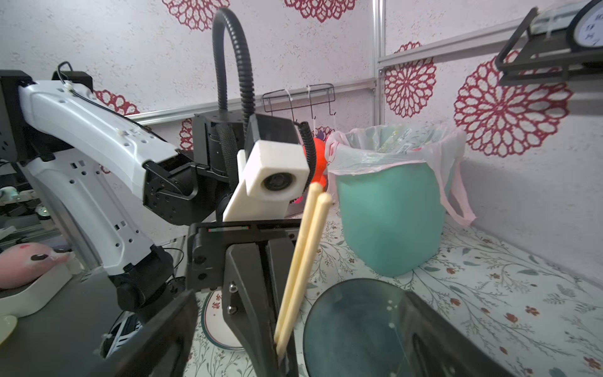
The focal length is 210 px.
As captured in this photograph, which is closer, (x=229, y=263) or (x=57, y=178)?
(x=229, y=263)

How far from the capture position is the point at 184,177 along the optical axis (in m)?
0.244

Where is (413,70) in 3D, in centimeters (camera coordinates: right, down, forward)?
(35.7, -33.4, 65.8)

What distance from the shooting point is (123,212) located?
363 millimetres

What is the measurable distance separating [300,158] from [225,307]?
11.9cm

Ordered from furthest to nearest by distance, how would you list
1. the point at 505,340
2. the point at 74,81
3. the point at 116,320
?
the point at 116,320
the point at 505,340
the point at 74,81

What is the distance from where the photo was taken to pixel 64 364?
385 millimetres

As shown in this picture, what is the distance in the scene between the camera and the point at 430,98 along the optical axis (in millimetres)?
629

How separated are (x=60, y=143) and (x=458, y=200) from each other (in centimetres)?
66.5

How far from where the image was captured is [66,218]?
56.2 cm

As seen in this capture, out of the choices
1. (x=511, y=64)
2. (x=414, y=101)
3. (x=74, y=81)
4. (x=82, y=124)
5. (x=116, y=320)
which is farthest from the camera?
(x=414, y=101)

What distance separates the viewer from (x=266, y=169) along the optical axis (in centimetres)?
11.1

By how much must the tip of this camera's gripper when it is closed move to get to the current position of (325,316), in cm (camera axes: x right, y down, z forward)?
(4.6, 16.8, 27.9)

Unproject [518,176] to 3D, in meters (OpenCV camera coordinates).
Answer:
(0.498, -0.017, 0.476)

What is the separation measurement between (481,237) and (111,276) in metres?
0.790

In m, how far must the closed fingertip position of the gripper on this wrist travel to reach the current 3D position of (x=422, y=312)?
0.049

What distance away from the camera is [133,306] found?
0.367 metres

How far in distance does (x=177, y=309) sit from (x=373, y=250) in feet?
1.396

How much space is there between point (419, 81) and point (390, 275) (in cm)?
54.5

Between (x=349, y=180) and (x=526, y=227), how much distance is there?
0.435 m

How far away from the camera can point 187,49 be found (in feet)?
1.883

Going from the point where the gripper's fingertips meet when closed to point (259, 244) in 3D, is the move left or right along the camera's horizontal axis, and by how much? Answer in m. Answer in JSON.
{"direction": "left", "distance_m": 0.030}

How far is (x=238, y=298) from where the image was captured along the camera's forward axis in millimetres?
148

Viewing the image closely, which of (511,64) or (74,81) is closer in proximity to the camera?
(74,81)

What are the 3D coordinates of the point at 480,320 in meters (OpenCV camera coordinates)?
(0.301, 0.211, 0.349)

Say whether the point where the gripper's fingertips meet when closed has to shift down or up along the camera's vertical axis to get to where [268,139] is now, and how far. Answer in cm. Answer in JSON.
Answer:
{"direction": "up", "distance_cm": 7.5}

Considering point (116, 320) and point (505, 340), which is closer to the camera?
point (505, 340)
